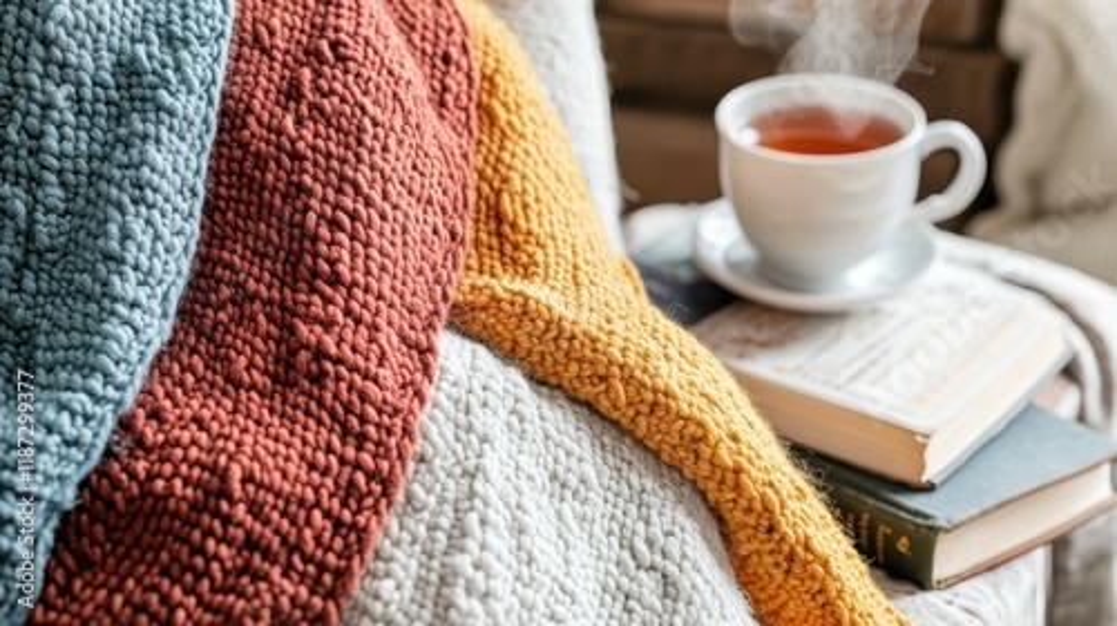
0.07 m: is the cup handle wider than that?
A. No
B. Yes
A. No

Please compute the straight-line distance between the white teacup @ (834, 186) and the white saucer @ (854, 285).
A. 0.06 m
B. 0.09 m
A. 0.06 m

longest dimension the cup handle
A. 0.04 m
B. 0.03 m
A. 0.04 m

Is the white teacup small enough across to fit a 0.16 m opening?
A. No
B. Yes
B. Yes

